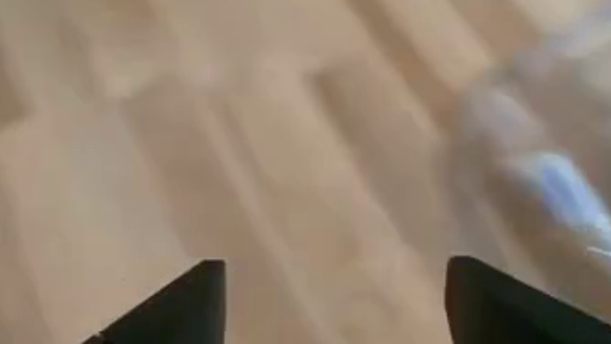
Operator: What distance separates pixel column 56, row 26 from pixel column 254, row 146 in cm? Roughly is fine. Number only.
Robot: 14
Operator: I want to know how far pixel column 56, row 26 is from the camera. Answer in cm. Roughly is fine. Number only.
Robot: 34
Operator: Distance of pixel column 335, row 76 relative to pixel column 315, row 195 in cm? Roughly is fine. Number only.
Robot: 6
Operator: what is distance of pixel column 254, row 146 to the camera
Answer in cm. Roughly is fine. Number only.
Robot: 30
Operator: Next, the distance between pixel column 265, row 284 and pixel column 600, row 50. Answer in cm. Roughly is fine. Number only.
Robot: 20
